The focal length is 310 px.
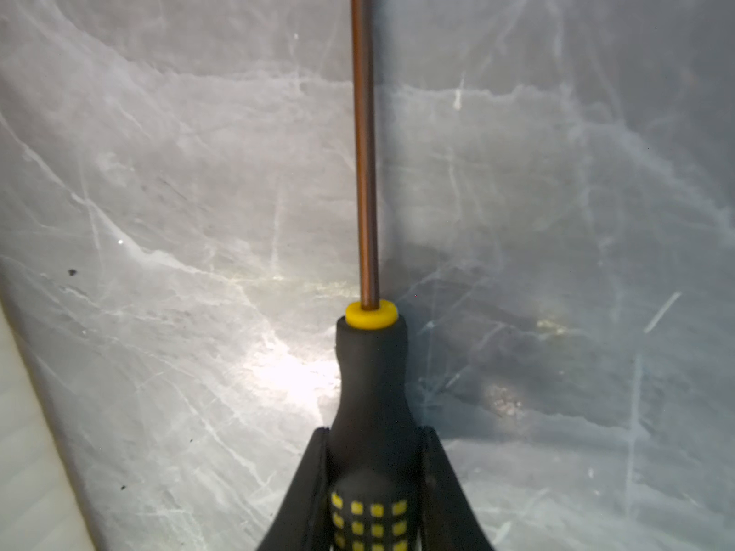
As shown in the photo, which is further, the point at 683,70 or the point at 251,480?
the point at 251,480

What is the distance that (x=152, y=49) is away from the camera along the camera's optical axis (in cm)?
8.9

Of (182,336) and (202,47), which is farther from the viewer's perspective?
(182,336)

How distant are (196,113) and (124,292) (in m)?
0.067

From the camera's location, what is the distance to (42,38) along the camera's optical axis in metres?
0.097

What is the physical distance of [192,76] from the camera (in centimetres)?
8.8

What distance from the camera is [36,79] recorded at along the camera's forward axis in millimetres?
101

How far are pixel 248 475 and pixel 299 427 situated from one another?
0.114 ft

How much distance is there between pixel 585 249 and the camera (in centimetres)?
7.5

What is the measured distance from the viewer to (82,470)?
5.95 inches

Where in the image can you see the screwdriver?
[371,363]

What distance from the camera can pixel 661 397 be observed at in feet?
0.261

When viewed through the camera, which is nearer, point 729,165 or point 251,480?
point 729,165

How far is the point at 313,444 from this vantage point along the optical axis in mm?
86

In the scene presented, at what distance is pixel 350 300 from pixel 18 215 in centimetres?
12.5

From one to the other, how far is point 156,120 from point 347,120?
59mm

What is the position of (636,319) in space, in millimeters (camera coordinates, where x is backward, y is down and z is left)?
(-76, 11, -70)

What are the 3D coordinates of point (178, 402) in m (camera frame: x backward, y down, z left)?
(-0.124, 0.045, 0.072)
